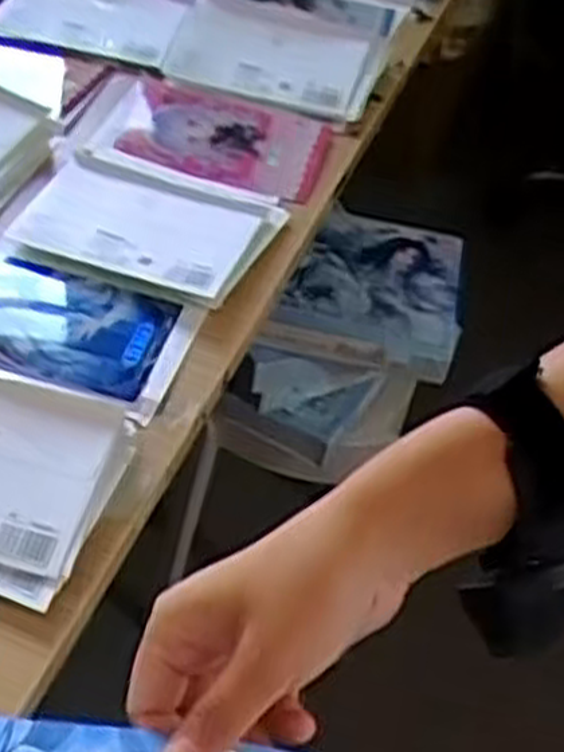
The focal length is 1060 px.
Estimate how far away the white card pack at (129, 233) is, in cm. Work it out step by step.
Edge pixels: (36, 194), (255, 262)
Real span ~ 18.0 cm
Span in pixels = sqrt((255 - 36)**2 + (262 - 194)**2) = 229 px
Distance = focal length * real span / span in pixels = 1060 * 18.0 / 229 = 83.3 cm
